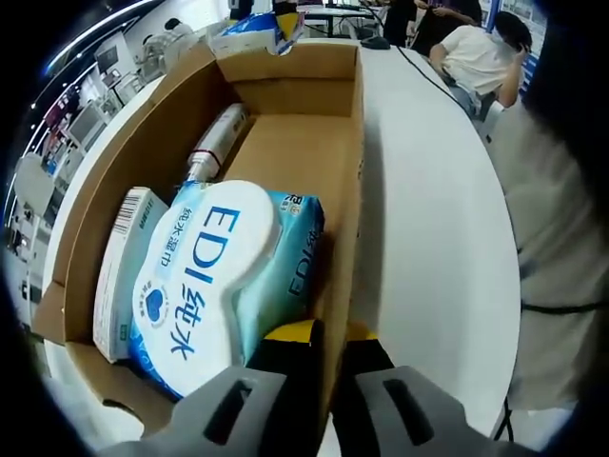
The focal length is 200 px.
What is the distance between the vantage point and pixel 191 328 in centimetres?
6.6

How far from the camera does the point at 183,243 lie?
0.082 meters

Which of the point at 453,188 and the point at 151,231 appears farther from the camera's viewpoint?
the point at 453,188

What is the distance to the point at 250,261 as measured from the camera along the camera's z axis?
7.8 cm

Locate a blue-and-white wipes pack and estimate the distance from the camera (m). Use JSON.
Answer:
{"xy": [205, 276], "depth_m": 0.075}

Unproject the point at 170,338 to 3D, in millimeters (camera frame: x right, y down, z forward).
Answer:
(-65, 48, 64)

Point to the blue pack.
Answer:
(257, 24)

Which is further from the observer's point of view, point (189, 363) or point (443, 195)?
point (443, 195)

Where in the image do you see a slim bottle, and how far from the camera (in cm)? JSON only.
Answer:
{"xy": [214, 143], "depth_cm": 15.6}

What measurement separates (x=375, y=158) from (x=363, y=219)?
6.8 centimetres

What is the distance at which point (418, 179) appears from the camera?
16.4 cm

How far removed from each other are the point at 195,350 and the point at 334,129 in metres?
0.213

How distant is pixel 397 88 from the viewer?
23.9 centimetres

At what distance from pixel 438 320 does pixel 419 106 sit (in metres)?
0.271

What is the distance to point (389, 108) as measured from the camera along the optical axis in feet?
0.695

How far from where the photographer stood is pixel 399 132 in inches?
7.50

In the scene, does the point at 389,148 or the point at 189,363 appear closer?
the point at 189,363

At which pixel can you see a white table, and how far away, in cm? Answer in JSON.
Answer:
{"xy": [438, 219], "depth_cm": 14.7}

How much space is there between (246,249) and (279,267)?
16mm

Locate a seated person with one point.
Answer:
(481, 52)

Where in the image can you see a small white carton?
(119, 271)

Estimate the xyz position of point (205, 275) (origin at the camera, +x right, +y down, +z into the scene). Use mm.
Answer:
(-47, 18, 75)

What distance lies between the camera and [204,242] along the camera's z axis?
0.082 m
